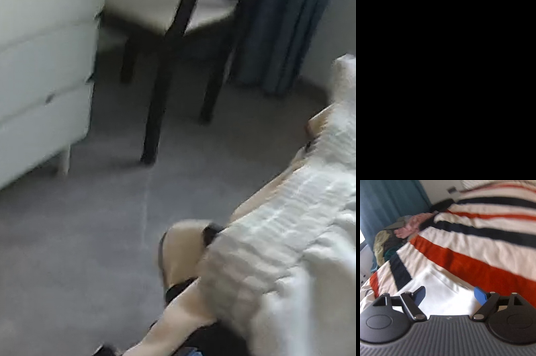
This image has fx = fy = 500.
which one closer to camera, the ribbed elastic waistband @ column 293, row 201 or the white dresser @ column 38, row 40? the ribbed elastic waistband
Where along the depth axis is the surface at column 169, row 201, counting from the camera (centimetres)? 140 cm
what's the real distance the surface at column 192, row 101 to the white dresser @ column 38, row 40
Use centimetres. 88 cm
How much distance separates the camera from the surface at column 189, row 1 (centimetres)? 121 cm
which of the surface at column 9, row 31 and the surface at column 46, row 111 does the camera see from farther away the surface at column 46, row 111
